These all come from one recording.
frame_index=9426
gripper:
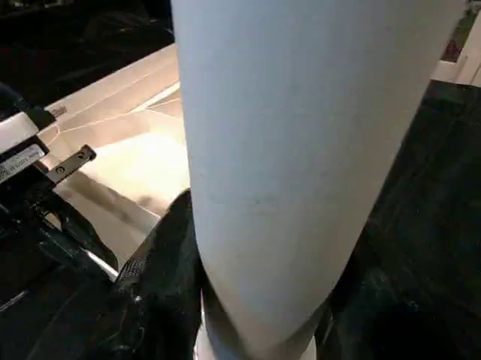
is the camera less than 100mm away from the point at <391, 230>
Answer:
nope
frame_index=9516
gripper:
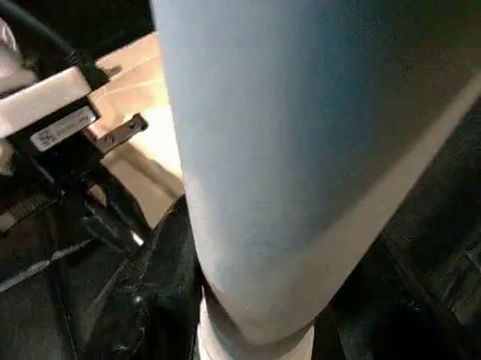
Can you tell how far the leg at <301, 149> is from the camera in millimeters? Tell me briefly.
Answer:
The camera is 45mm from the leg at <301, 149>.
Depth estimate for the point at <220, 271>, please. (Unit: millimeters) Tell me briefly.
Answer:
Approximately 71mm.
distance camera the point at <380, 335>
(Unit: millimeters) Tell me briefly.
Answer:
Looks like 68mm.
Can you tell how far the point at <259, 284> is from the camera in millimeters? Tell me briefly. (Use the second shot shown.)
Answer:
Roughly 67mm from the viewpoint.
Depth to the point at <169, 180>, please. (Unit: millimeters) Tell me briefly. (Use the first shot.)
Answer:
About 315mm.
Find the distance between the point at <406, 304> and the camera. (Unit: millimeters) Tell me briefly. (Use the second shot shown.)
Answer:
The depth is 63mm.
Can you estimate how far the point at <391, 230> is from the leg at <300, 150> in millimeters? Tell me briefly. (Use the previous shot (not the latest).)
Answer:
They're about 243mm apart.
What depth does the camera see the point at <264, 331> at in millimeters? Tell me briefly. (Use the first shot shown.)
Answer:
Estimated at 78mm.
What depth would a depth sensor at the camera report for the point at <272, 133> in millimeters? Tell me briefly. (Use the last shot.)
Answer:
The camera is 44mm from the point at <272, 133>.
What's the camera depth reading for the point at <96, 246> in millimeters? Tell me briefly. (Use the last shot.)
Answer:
That's 236mm.
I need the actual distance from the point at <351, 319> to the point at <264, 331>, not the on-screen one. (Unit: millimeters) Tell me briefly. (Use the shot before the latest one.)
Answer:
They're about 22mm apart.
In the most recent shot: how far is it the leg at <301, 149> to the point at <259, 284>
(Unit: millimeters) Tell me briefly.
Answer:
I'd say 37mm.
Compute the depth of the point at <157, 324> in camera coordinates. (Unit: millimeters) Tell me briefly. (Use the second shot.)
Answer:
About 60mm.
